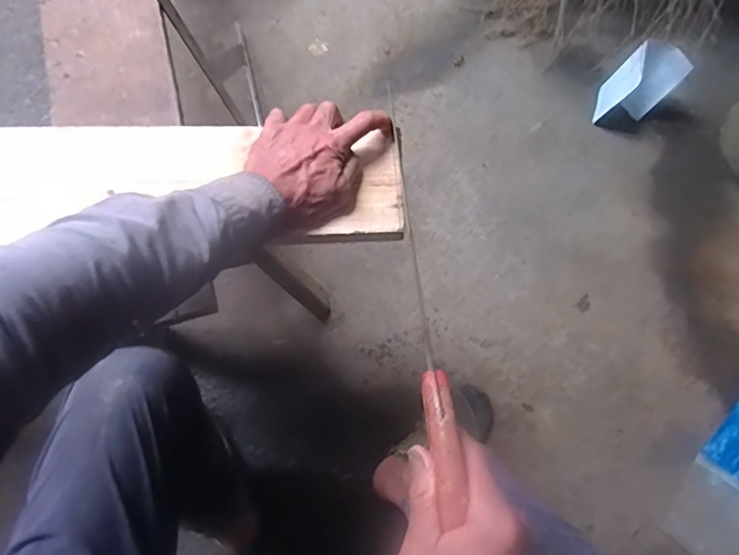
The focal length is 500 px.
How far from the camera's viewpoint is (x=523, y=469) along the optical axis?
87.9 cm

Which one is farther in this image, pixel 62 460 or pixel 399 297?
pixel 399 297

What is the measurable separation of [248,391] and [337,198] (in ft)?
1.86

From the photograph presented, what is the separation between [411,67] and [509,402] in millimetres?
740

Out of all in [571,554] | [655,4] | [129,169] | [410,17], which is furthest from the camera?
[410,17]

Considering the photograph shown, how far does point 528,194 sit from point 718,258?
369 millimetres

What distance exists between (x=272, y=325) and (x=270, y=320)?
1.0cm

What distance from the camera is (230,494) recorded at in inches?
28.00

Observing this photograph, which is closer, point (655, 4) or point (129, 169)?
point (129, 169)

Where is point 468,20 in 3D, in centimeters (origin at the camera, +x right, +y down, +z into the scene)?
(22.6, -58.6, 113.8)

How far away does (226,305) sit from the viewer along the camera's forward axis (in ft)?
3.13

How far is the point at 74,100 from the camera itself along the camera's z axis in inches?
21.20

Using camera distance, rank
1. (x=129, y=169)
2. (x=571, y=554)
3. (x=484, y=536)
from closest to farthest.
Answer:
(x=484, y=536) < (x=571, y=554) < (x=129, y=169)

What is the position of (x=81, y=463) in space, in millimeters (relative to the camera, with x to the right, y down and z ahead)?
(-245, 158, 424)

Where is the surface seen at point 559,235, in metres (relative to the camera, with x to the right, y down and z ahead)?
(0.384, -0.084, 1.010)

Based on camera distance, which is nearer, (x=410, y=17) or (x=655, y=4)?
(x=655, y=4)

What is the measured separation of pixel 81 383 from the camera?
0.45 meters

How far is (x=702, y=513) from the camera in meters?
0.84

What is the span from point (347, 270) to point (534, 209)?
40.1 cm

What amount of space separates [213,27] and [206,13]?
1.57 inches

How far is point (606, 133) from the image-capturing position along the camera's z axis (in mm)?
1041

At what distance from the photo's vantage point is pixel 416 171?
104.7 cm

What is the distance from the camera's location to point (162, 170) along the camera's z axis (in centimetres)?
51.3
